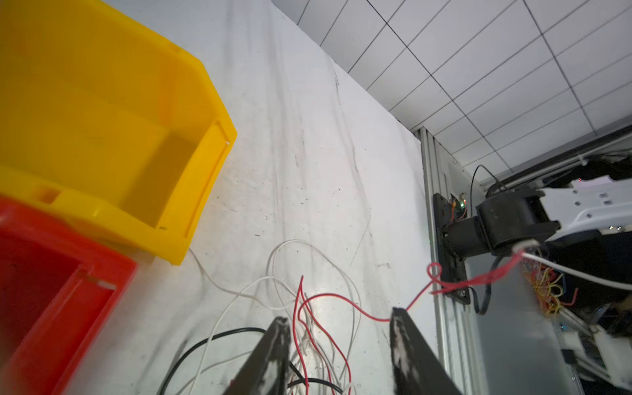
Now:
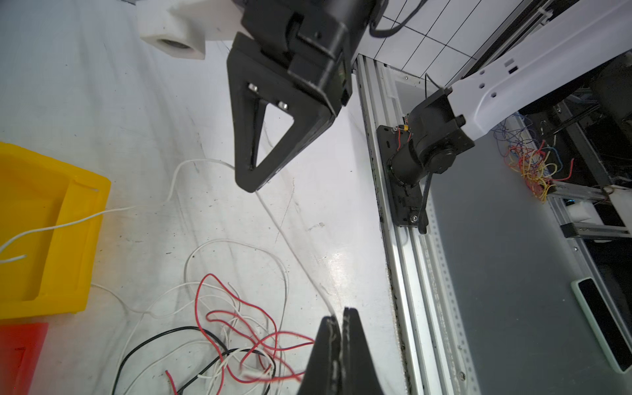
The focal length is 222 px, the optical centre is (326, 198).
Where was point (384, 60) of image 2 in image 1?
[440, 141]
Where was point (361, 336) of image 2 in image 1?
on the gripper
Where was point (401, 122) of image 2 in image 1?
[450, 198]
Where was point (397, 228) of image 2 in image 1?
[445, 297]
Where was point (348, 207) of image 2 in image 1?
[409, 258]
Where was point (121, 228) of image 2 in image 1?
[221, 189]
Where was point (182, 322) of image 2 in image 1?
[255, 322]
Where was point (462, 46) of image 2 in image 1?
[507, 157]
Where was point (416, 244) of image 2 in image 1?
[459, 320]
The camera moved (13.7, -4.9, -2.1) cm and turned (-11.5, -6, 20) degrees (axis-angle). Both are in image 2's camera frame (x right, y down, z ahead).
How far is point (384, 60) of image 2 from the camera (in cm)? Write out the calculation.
Same point in image 1: (440, 141)
Lens distortion: small, but non-square pixels can throw off triangulation
Estimated depth ≈ 53.2 cm
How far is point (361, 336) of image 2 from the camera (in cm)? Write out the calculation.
Same point in image 1: it moves with the camera, so can't triangulate
Estimated depth ≈ 8.0 cm
